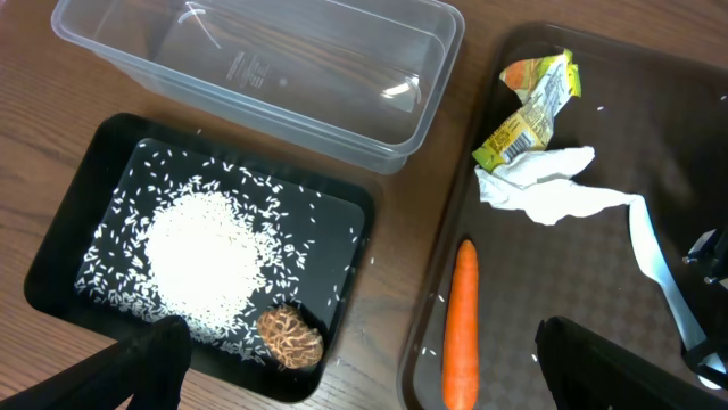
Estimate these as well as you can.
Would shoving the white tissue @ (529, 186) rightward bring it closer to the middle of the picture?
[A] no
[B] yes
[A]

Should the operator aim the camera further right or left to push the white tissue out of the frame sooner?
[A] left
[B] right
[A]

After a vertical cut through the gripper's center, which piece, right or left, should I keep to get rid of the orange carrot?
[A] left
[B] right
[A]

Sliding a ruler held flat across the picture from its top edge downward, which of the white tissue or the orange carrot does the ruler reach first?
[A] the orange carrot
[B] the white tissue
[B]

